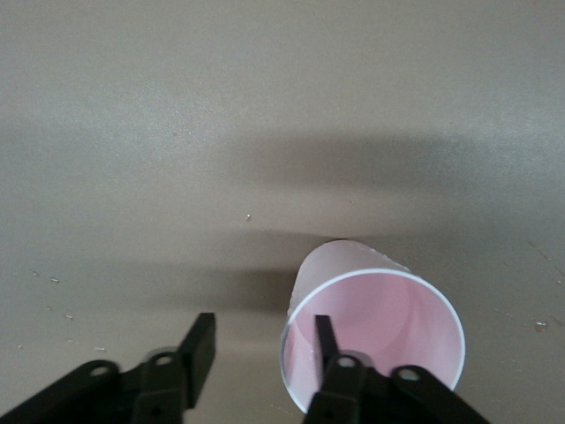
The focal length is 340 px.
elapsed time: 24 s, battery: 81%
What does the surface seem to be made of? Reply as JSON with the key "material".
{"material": "metal"}
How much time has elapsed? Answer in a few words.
24 seconds
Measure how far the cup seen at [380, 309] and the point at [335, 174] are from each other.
about 91 millimeters
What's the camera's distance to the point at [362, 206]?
about 210 millimeters
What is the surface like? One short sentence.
It is a smooth, greyish, slightly shiny surface with a few small droplets or specks on it.
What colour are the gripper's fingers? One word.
Black
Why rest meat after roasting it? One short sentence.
Resting helps the meat keep its juices when it is cut.
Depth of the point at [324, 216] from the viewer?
about 212 millimeters
